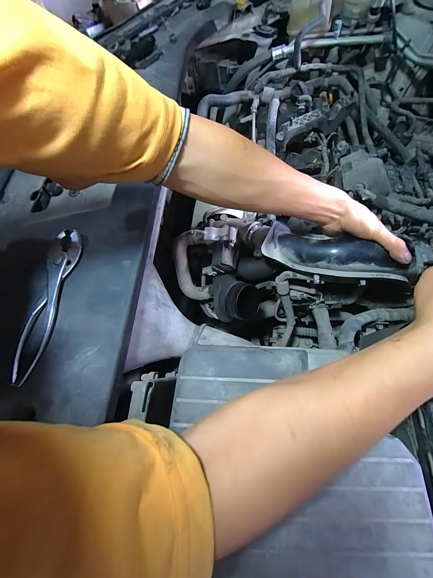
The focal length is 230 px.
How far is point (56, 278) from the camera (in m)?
0.29
